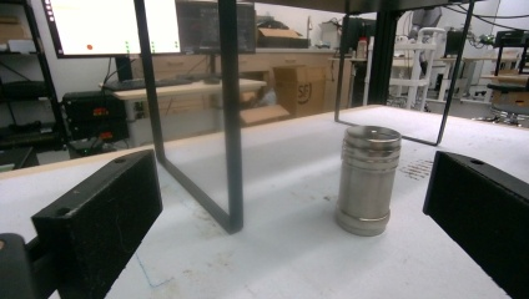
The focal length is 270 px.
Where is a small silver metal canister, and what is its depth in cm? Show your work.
Location: (372, 142)
Edges: (340, 176), (392, 184)
Size in pixels = sqrt((392 - 340)^2 + (184 - 176)^2) = 53 px
Real size ≈ 3.8 cm
Depth = focal length * real size / size in pixels = 270 * 3.8 / 53 = 19.4 cm
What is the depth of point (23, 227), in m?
0.22
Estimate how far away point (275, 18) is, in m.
3.20
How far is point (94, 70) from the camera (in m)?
2.64
